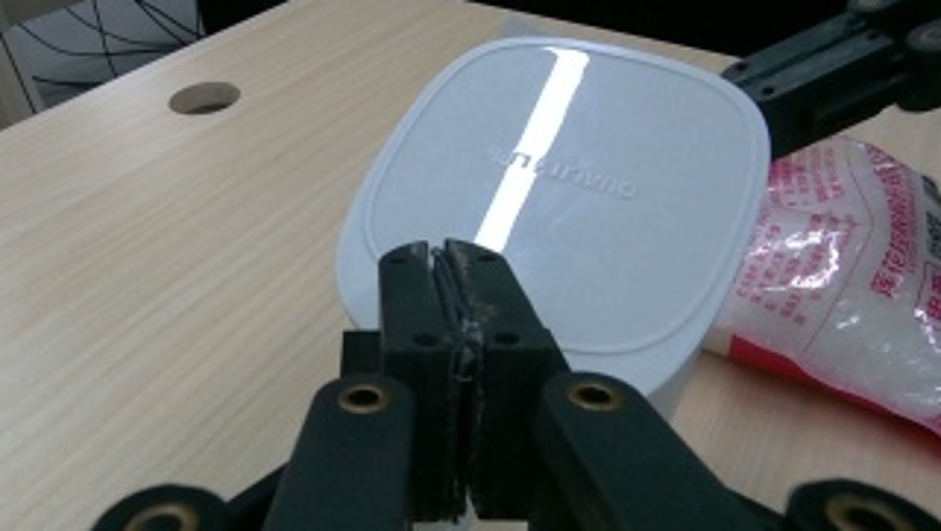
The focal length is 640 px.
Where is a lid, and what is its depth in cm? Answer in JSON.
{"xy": [576, 154], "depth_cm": 12.7}
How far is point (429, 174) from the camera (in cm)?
13.2
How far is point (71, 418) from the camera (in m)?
0.239
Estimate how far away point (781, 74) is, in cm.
16.5
